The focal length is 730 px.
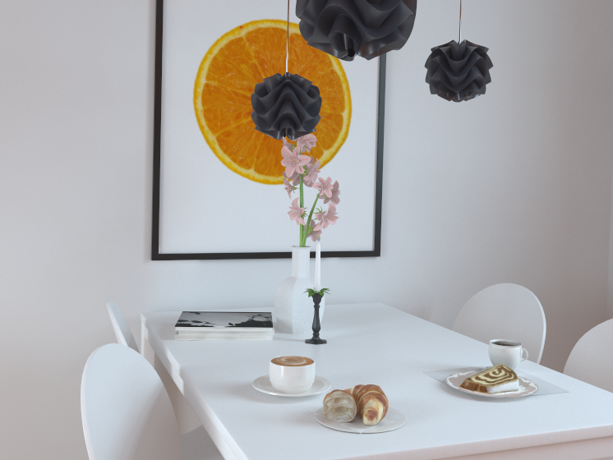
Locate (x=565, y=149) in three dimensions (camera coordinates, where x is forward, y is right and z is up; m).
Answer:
(2.85, 1.02, 0.32)

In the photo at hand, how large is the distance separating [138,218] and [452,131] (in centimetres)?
118

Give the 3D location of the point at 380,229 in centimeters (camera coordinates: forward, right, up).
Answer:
(258, 26, 0)

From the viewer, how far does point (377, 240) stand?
2.58 m

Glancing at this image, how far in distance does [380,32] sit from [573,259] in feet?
5.32

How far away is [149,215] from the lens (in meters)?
2.31

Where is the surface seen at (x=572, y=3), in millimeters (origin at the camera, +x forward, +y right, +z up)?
(2811, 1043, 888)

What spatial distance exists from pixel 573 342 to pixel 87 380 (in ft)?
7.19

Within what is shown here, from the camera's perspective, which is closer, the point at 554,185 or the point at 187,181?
the point at 187,181

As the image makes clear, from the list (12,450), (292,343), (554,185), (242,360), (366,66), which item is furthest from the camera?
(554,185)

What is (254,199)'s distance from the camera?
2.42 metres

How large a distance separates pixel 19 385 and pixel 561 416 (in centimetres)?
159

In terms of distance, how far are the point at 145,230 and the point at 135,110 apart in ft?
1.24

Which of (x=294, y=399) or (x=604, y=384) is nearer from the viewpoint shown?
(x=294, y=399)

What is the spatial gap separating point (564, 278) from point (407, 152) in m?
0.87

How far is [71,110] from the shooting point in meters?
2.21

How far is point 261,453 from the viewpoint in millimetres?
1171

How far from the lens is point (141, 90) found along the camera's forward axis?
227 cm

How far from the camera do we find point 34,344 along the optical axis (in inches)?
87.6

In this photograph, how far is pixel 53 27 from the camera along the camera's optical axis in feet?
7.11

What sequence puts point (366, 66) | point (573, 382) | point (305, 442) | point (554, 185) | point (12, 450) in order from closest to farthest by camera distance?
1. point (305, 442)
2. point (573, 382)
3. point (12, 450)
4. point (366, 66)
5. point (554, 185)

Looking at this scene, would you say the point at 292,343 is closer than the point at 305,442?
No

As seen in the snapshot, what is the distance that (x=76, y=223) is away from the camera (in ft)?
7.34
